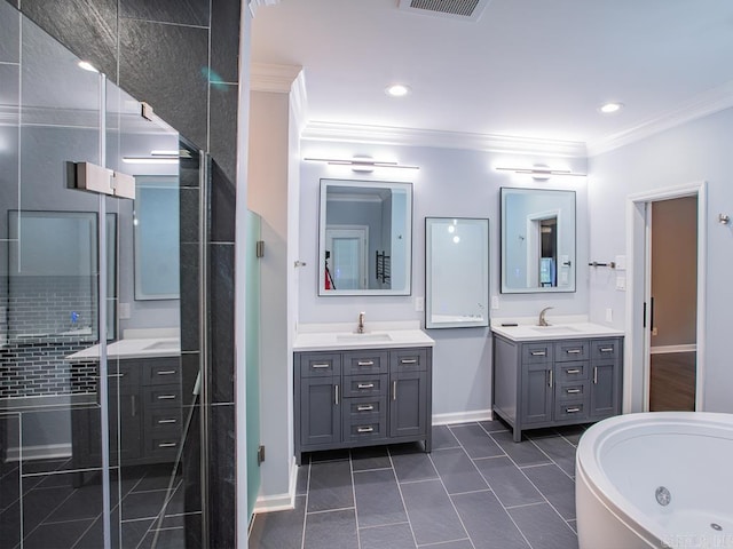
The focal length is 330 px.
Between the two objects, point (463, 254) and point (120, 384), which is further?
point (463, 254)

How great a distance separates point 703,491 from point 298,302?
2.90 meters

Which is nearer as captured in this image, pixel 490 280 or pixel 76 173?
pixel 76 173

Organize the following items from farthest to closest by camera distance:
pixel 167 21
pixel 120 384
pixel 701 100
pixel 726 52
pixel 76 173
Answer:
pixel 701 100 > pixel 726 52 > pixel 167 21 > pixel 120 384 > pixel 76 173

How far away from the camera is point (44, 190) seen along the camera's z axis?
2.10 ft

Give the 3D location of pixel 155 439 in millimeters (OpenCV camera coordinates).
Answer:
(-621, 487, 981)

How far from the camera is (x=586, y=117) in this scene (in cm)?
272

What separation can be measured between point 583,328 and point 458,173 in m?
1.88

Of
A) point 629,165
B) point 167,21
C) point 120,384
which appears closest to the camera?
point 120,384

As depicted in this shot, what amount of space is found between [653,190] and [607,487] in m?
2.52

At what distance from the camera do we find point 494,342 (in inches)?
125

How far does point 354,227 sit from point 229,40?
1827 millimetres

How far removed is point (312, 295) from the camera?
9.64ft

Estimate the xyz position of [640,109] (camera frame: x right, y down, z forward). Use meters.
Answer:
(2.12, -1.28, 2.58)

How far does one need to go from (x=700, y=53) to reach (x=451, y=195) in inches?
68.4

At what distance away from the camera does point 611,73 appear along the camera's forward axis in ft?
6.85

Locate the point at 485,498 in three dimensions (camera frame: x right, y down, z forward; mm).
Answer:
(757, 1431, 2133)

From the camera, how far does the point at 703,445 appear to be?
1945 millimetres

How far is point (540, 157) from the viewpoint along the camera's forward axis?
3.33 m

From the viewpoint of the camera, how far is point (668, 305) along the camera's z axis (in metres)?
5.14

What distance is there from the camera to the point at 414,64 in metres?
1.99

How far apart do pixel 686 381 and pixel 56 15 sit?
19.3ft

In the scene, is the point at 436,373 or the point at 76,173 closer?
the point at 76,173
